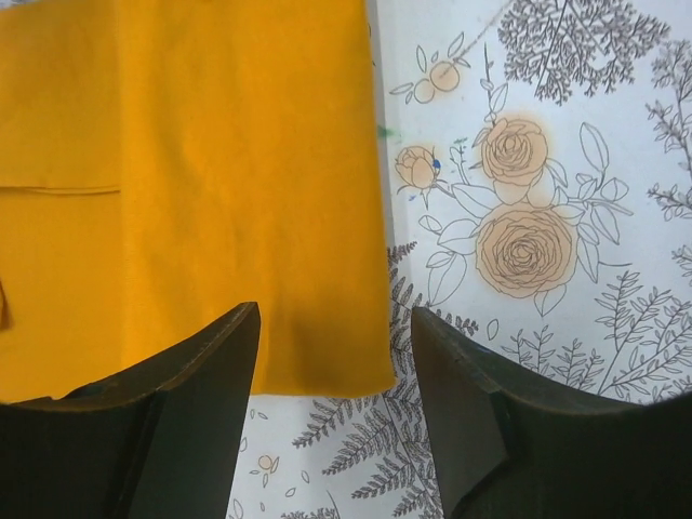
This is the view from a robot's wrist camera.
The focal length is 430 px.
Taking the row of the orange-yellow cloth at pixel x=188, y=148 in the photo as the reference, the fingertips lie below it.
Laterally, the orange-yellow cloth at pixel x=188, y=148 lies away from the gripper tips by 2.5 inches to the left.
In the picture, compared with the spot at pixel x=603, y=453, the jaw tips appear higher.
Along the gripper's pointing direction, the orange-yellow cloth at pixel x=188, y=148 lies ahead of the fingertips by 3.0 inches.
